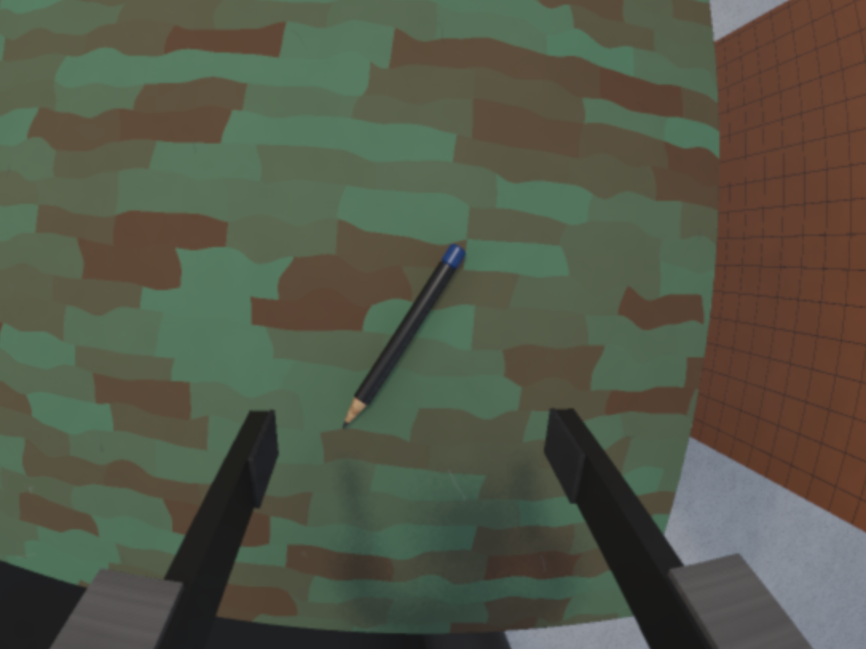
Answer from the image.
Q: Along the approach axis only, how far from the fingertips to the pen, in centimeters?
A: The pen: 9.9 centimetres.
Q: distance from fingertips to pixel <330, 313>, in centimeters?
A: I'd put it at 11.1 centimetres.
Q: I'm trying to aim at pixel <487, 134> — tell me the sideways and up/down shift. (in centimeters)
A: It needs 4.1 centimetres right and 8.6 centimetres up.
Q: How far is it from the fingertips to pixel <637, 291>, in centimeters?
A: My estimate: 16.9 centimetres.
